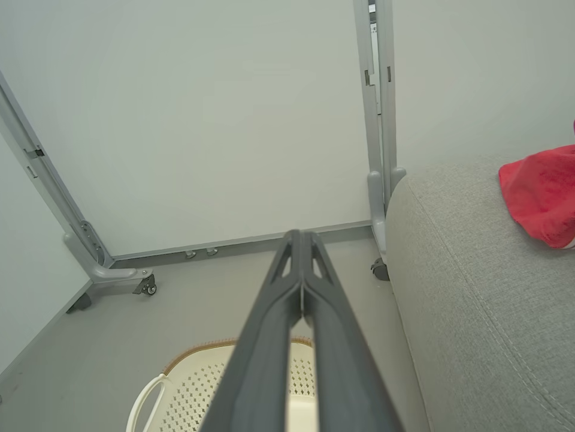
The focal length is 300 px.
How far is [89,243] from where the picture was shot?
3.238 feet

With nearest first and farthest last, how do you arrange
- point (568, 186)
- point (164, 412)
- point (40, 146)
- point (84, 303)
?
point (568, 186) < point (164, 412) < point (40, 146) < point (84, 303)

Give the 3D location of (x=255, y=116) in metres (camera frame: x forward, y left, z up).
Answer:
(0.789, 0.087, 0.267)

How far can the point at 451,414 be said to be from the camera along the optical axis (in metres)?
0.295

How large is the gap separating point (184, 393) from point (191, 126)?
2.105 ft

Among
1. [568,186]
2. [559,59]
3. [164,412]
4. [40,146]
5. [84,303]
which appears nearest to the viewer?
[568,186]

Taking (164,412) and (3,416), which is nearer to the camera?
(164,412)

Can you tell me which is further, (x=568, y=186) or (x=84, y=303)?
(x=84, y=303)

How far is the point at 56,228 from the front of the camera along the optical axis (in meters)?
0.851

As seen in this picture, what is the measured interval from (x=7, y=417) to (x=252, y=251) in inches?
29.62

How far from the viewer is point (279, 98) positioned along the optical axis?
76.2cm

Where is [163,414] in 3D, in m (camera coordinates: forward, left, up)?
(0.473, 0.203, -0.324)

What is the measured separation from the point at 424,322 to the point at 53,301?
95.5 cm

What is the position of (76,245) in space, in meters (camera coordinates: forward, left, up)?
(0.894, 0.648, -0.091)

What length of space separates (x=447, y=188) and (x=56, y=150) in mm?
1053

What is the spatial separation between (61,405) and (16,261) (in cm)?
37.4

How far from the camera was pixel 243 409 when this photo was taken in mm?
52

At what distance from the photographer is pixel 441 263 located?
1.165 ft

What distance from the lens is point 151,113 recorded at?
2.642ft

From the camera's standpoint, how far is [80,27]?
71.1cm

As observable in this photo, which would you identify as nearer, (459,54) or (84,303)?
(459,54)

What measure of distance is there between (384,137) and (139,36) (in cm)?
67.4

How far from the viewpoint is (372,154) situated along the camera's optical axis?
813 millimetres
